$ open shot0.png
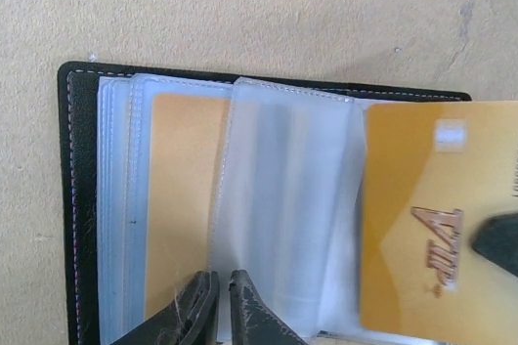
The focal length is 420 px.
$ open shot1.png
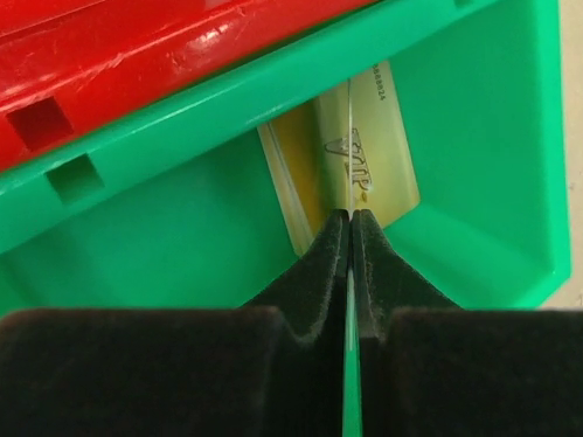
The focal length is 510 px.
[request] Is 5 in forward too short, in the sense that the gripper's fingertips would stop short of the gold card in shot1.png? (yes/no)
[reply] No
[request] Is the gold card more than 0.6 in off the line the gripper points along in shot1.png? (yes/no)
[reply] Yes
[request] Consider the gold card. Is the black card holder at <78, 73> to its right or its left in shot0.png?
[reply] Left
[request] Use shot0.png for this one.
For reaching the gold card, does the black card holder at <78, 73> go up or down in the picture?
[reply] Down
